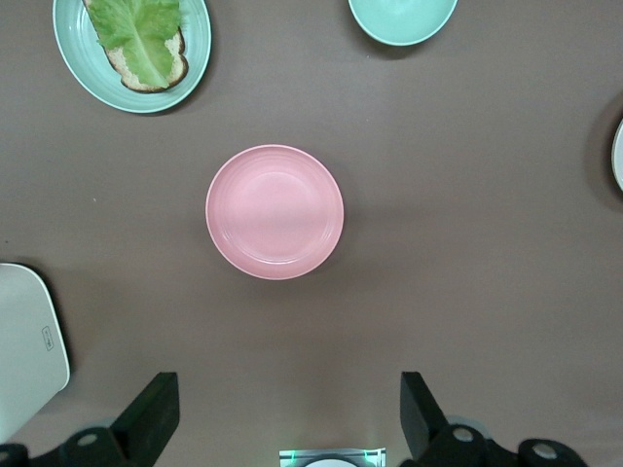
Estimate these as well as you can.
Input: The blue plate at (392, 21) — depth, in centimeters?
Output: 48.3 centimeters
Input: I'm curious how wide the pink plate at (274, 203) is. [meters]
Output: 0.196 meters
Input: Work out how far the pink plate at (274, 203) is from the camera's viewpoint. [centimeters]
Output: 55.7 centimeters
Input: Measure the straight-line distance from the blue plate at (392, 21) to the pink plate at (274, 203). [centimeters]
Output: 28.9 centimeters
